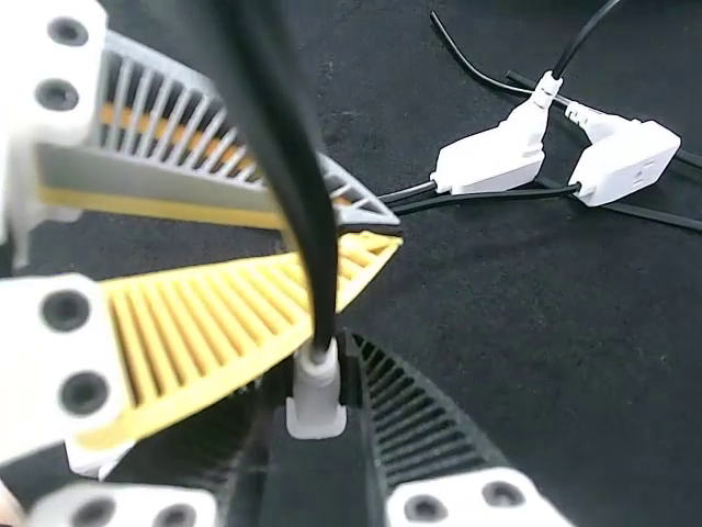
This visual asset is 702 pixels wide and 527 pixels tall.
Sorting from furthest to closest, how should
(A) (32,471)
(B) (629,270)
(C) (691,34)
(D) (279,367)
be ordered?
1. (C) (691,34)
2. (B) (629,270)
3. (A) (32,471)
4. (D) (279,367)

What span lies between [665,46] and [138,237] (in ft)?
1.106

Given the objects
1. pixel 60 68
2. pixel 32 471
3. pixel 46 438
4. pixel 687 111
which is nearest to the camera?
pixel 46 438

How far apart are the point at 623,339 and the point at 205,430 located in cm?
19.7

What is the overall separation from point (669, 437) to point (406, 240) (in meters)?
0.138

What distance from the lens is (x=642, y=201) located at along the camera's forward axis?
0.257 meters

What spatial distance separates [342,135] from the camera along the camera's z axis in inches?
11.42

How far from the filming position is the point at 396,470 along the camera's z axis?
8.3 cm

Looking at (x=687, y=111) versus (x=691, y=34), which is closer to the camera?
(x=687, y=111)

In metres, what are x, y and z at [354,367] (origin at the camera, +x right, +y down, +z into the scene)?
(0.003, 0.026, 0.117)

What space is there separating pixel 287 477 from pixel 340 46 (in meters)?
0.261

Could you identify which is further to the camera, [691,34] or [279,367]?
[691,34]

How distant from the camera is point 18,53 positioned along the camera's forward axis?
0.260 ft

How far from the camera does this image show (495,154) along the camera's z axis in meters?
0.252

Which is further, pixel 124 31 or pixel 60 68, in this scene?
pixel 124 31

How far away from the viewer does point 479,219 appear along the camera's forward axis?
0.256 meters

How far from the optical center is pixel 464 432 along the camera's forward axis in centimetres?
9.1

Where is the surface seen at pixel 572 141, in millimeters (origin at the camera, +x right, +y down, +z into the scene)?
(127, -64, 279)

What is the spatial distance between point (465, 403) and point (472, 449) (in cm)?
13.0

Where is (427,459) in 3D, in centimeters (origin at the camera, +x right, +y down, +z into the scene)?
(1.4, 3.5, 8.5)

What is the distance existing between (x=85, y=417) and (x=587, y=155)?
246mm

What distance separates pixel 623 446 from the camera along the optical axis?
0.653 feet

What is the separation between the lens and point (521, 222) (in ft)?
0.833
